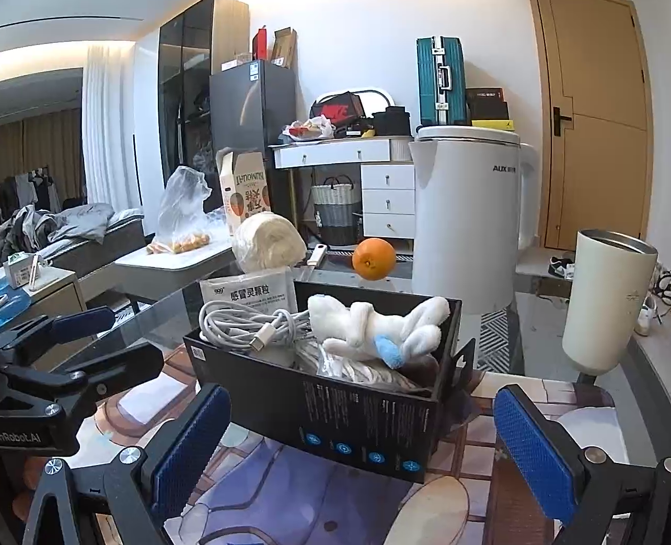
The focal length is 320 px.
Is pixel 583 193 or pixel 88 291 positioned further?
pixel 583 193

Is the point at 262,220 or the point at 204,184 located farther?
the point at 204,184

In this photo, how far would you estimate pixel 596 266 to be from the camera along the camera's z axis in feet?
0.66

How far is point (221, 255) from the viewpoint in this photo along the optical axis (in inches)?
41.93

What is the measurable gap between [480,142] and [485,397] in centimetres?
25.8

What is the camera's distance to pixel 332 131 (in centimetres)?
204.7

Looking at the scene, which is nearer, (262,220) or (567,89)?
(262,220)

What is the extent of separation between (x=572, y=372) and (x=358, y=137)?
1960mm

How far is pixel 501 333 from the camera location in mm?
317

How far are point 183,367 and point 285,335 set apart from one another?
0.14 m

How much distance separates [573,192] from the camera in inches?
70.13

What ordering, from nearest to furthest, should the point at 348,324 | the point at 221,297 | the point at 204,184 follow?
1. the point at 348,324
2. the point at 221,297
3. the point at 204,184

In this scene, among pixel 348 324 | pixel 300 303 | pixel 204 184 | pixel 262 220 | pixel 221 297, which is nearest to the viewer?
pixel 348 324

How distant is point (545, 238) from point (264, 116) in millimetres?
2225

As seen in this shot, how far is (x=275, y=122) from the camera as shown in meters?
2.19

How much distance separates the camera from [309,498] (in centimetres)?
15.9

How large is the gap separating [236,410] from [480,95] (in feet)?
6.81

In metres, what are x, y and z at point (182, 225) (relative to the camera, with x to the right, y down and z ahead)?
(-0.622, -0.196, 1.187)

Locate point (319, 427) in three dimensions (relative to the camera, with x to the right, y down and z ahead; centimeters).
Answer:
(-1.1, 9.2, 17.5)

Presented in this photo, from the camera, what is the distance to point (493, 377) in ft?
0.81

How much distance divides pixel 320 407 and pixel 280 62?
109.99 inches

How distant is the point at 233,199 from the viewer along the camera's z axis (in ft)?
3.94

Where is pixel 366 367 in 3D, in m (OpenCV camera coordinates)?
(0.019, 0.059, 0.196)
